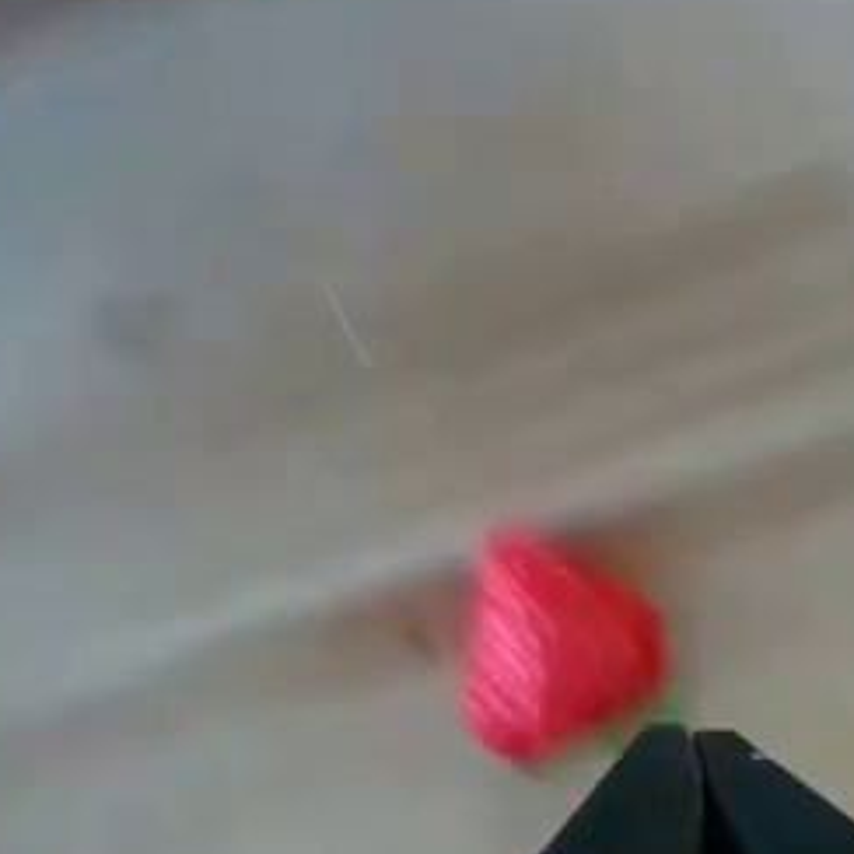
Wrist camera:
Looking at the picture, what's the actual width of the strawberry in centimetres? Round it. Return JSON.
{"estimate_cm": 3}

